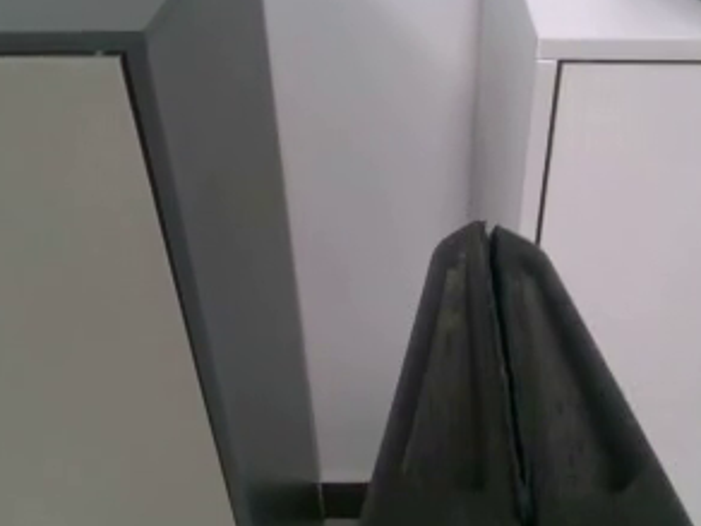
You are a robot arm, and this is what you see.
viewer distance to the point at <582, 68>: 426 millimetres
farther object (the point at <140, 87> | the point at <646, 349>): the point at <646, 349>
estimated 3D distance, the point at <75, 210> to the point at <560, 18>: 314 millimetres
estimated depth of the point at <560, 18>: 434 millimetres
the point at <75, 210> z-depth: 506 millimetres
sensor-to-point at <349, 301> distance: 864 millimetres
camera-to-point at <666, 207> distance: 473 millimetres
